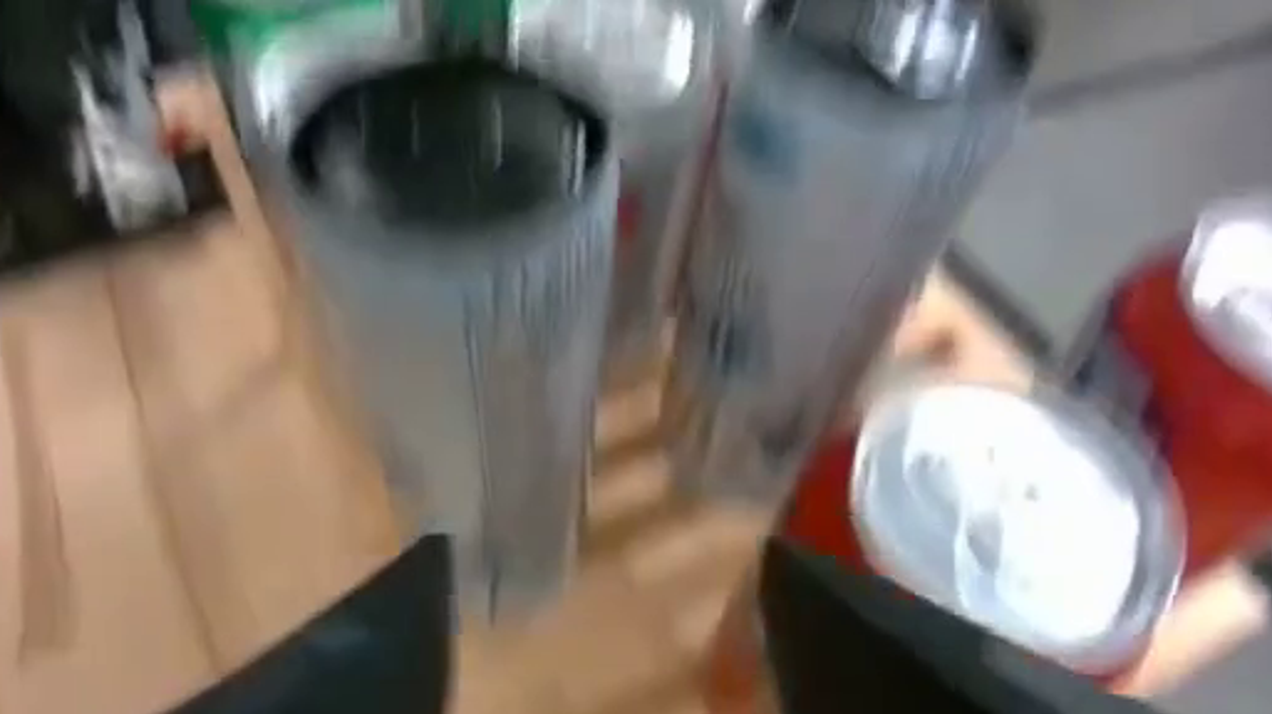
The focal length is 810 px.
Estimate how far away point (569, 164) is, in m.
0.13
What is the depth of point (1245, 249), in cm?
17.3
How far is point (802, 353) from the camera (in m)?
0.19
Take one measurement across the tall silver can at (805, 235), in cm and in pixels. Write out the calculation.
Actual size ≈ 5.0 cm
Opposite edges: (703, 210), (929, 266)
Size in pixels = √((929 - 703)² + (266 - 210)²) = 233 px
